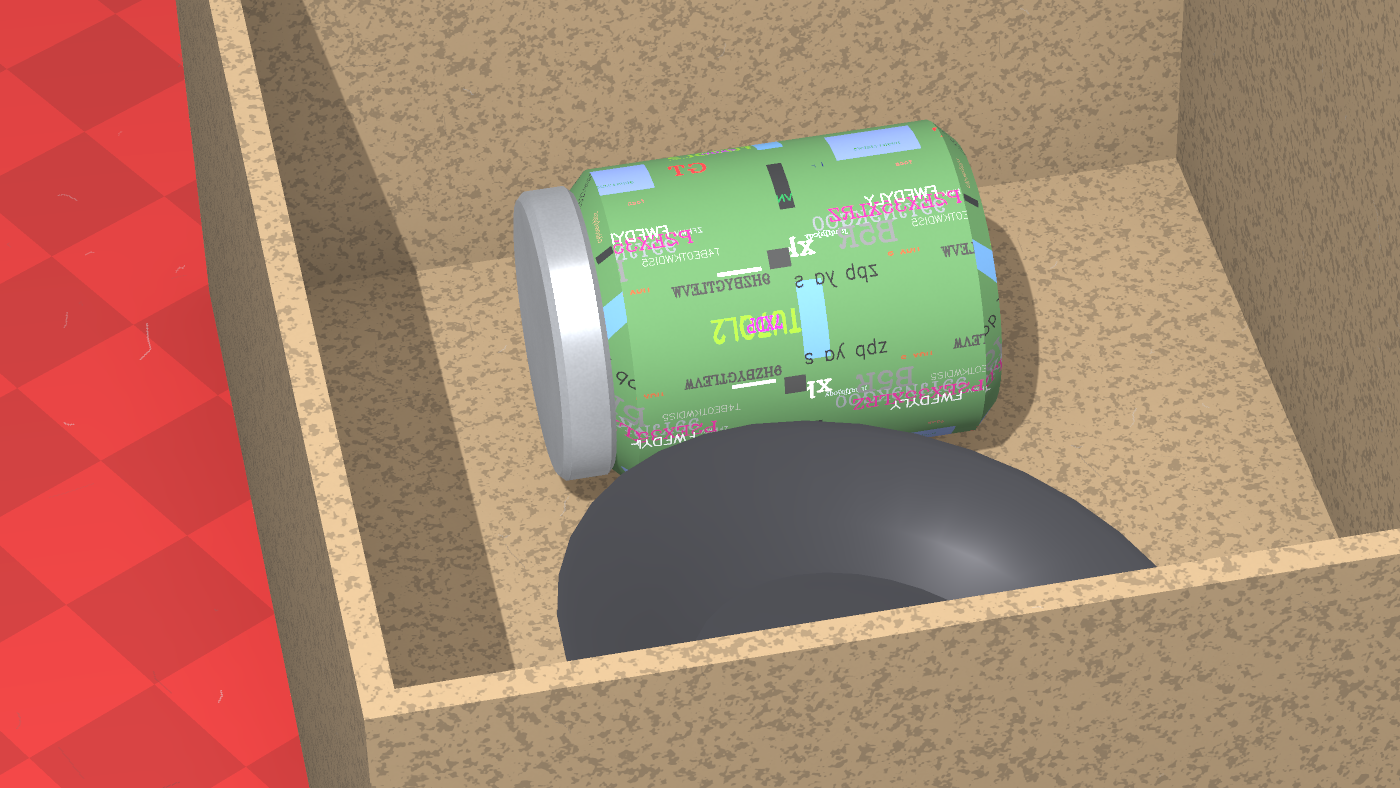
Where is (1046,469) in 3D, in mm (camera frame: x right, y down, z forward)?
(98, 21, 1459)

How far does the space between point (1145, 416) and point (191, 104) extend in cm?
28.4

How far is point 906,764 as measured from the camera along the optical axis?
113.1cm

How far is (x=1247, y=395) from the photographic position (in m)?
1.480

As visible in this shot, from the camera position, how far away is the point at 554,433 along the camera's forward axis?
4.705 ft

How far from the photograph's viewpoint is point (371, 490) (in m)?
1.459

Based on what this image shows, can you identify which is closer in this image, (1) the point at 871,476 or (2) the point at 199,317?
(1) the point at 871,476

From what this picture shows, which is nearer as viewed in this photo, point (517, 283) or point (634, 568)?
point (634, 568)

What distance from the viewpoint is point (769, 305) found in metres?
1.403

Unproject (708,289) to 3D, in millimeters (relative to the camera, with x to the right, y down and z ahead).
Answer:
(2, -28, 1401)

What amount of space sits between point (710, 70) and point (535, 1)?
60 millimetres

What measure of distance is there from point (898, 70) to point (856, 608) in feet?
0.669

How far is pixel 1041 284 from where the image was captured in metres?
1.518

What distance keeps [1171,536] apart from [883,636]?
1.137 ft

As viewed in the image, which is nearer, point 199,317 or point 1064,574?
point 1064,574

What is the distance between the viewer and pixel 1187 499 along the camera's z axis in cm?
144.8

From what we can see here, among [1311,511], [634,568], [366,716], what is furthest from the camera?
[1311,511]

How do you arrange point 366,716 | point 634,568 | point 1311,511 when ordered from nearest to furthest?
point 366,716, point 634,568, point 1311,511

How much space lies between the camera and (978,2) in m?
1.504

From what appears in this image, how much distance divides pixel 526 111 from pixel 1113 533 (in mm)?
225

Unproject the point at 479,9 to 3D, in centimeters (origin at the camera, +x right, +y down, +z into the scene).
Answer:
(-6.3, -10.9, 146.9)

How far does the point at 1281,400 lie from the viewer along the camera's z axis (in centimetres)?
147.6
